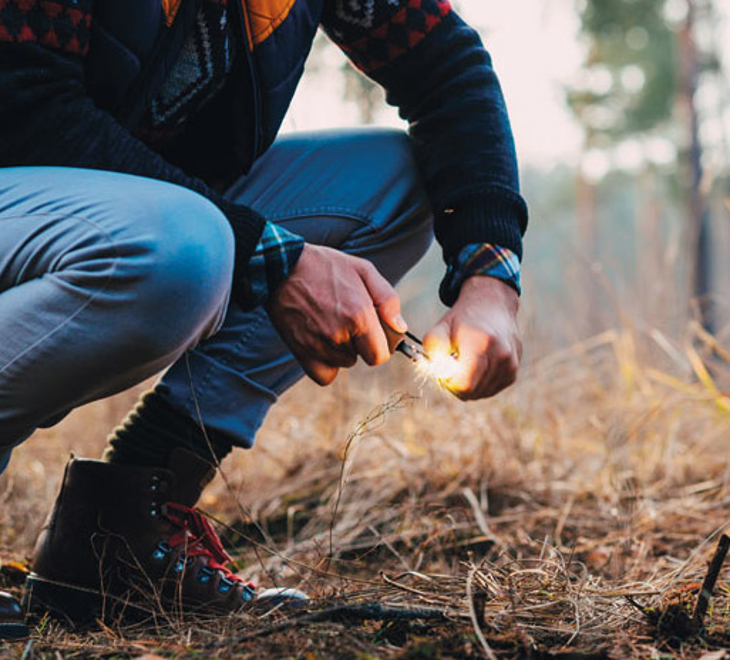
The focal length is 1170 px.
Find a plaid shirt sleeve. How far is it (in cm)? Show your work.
Position in the image: (480, 266)
Edges: (443, 279), (517, 258)
Size in pixels = √((517 − 443)² + (279 − 258)²) = 77 px
True size ≈ 8.1 cm
Distance from the camera = focal length × true size ÷ size in pixels = 1170 × 8.1 ÷ 77 = 123.1 cm
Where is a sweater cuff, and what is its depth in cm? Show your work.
Position in the image: (242, 248)
Edges: (241, 205), (245, 309)
Size in pixels = √((245 − 241)² + (309 − 205)²) = 104 px
True size ≈ 9.7 cm
Distance from the camera = focal length × true size ÷ size in pixels = 1170 × 9.7 ÷ 104 = 109.1 cm
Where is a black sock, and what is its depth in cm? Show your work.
Position in the image: (161, 435)
Edges: (111, 434), (229, 441)
Size in pixels = √((229 − 111)² + (441 − 434)²) = 118 px
True size ≈ 12.7 cm
Distance from the camera = focal length × true size ÷ size in pixels = 1170 × 12.7 ÷ 118 = 125.9 cm
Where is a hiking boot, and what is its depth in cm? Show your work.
Position in the image: (133, 545)
Edges: (36, 545), (300, 593)
Size in pixels = √((300 − 36)² + (593 − 545)²) = 268 px
True size ≈ 27.1 cm
Distance from the camera = focal length × true size ÷ size in pixels = 1170 × 27.1 ÷ 268 = 118.3 cm
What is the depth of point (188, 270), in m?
1.04
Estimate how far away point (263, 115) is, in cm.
125.3
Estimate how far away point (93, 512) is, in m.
1.18
